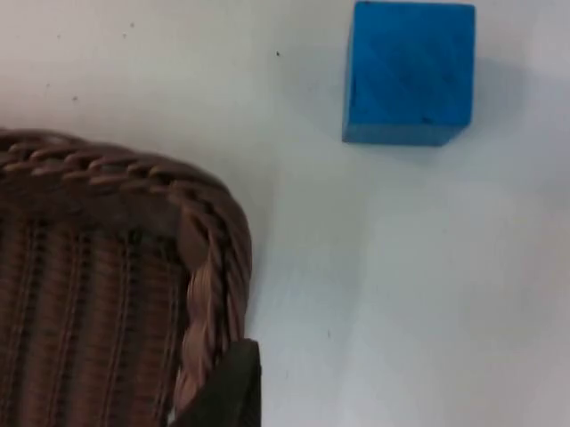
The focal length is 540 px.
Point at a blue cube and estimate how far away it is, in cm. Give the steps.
Pixel: (408, 97)
Opposite edges: (347, 70), (473, 76)
Size in the image = sqrt((473 - 347)^2 + (76 - 70)^2) = 126 px
Actual size: about 4.9 cm
Distance from the camera = focal length * actual size / size in the image = 540 * 4.9 / 126 = 21.0 cm
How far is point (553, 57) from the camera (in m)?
0.263
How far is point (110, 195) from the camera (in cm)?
21.2
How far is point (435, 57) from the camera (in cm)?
21.6
